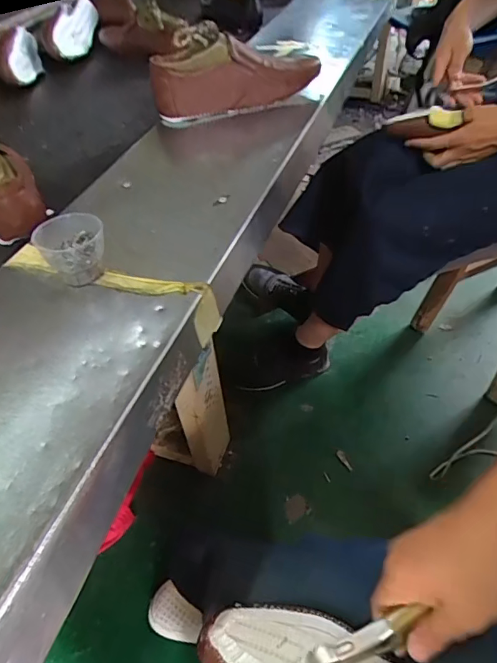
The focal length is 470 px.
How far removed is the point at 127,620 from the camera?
89.0cm

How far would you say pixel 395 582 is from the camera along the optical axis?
34.1 centimetres

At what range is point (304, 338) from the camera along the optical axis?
3.761 ft

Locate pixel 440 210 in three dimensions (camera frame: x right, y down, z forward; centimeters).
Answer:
(34.3, -21.6, 84.4)

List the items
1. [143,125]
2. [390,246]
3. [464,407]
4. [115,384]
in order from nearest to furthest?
[115,384] → [143,125] → [390,246] → [464,407]

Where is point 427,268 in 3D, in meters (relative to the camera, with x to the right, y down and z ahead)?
(0.336, -0.119, 0.888)

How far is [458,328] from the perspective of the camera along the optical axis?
4.268 ft

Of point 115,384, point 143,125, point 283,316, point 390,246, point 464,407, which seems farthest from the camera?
point 283,316

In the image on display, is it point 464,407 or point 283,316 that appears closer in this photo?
point 464,407

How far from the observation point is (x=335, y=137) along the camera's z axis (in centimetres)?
171.7

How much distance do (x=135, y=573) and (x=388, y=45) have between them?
7.264 feet

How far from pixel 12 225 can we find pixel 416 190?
66.5 cm

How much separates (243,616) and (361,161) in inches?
28.68

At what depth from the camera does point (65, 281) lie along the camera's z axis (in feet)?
1.531

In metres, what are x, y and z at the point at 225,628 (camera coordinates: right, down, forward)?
(-0.020, 0.250, 0.397)

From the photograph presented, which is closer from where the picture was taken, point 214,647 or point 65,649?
point 214,647

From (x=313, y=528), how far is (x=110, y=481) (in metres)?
0.745

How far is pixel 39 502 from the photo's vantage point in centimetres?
32.2

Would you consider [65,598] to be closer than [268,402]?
Yes

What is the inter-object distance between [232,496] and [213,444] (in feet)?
0.523

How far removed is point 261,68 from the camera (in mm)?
691

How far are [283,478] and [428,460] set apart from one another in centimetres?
32.5

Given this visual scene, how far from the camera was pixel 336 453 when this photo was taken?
1075mm
